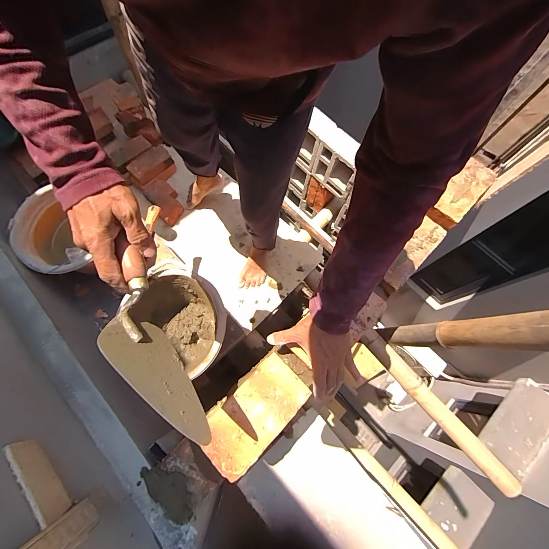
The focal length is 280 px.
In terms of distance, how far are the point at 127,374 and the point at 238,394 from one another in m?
0.226

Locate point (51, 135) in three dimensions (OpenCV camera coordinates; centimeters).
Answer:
(-21.5, -13.5, 26.6)

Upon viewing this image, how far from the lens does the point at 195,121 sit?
0.632 m

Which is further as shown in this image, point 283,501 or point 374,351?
point 374,351

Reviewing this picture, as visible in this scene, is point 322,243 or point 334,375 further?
point 322,243

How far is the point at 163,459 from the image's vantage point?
501 millimetres

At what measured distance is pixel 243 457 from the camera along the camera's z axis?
43.4 centimetres

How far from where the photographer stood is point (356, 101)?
3.327 ft

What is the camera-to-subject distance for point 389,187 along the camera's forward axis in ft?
1.022

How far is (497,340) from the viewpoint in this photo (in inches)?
21.49

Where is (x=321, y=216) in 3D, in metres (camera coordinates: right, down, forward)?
(0.224, -0.278, 1.322)

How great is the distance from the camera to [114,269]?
1.014 ft

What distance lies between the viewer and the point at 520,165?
0.586 metres

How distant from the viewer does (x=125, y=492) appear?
47.7 cm

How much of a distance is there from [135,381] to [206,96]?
460 millimetres

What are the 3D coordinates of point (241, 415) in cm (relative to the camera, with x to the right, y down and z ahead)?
(-5.4, 23.2, 45.4)

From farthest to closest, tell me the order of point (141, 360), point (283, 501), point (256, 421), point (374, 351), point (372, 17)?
1. point (374, 351)
2. point (283, 501)
3. point (256, 421)
4. point (141, 360)
5. point (372, 17)

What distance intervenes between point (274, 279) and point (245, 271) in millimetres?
123

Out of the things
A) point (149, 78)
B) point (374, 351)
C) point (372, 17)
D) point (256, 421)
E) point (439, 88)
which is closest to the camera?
point (372, 17)

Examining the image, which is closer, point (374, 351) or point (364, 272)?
point (364, 272)

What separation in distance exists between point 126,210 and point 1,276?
531 mm

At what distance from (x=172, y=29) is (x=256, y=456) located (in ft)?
1.852

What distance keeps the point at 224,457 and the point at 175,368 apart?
19.9cm
